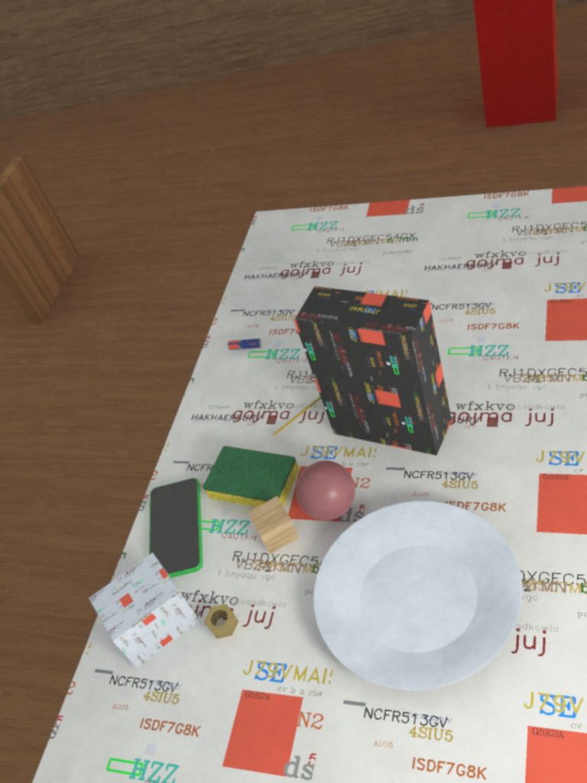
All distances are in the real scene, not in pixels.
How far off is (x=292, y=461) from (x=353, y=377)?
0.147 m

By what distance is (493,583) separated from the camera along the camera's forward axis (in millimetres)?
914

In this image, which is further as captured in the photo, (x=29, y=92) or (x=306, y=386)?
(x=29, y=92)

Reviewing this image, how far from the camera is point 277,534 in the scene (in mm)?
1007

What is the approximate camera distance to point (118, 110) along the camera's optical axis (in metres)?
3.439

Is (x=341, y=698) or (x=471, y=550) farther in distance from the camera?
(x=471, y=550)

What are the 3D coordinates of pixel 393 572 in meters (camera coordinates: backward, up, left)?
(-0.961, -0.206, -0.114)

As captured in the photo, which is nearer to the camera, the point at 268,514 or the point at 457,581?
the point at 457,581

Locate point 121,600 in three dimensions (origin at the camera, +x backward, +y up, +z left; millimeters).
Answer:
(-952, -236, 194)

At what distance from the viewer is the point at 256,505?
3.510 feet

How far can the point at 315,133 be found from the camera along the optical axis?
2.931m

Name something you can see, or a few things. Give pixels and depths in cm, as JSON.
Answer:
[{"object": "ball", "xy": [325, 490], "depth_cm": 98.7}, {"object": "box", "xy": [143, 610], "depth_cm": 93.6}]

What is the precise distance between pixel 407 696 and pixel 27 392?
5.866 feet

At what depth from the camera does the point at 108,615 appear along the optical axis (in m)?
0.942

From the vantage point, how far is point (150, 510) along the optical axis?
110.8cm

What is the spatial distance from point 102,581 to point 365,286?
99.3cm

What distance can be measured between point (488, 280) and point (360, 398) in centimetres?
34.1

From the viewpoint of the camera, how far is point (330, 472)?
0.996m
